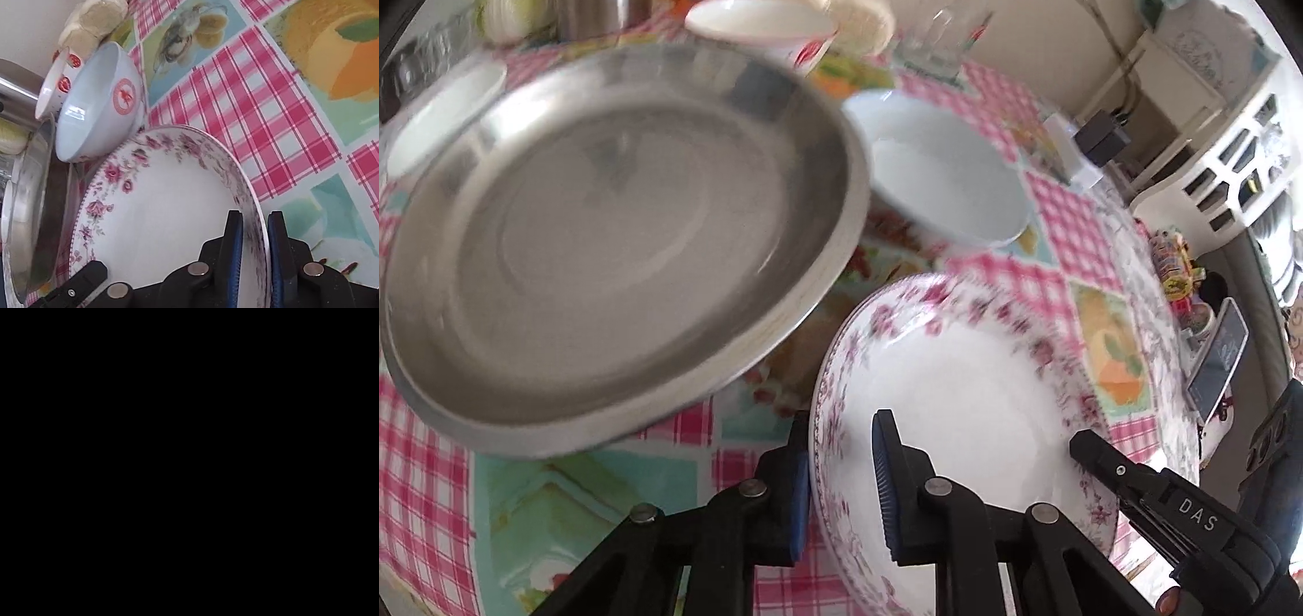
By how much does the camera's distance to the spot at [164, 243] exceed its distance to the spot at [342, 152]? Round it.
6 cm.
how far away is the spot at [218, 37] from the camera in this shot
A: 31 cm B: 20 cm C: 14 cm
B
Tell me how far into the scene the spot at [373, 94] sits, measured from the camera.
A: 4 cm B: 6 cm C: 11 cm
C
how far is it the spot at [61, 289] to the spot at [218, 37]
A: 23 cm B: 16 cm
A
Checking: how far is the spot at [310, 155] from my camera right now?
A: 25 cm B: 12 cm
B
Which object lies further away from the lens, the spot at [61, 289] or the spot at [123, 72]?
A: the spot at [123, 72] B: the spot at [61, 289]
A
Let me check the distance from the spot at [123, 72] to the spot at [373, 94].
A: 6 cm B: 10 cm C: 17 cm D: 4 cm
C
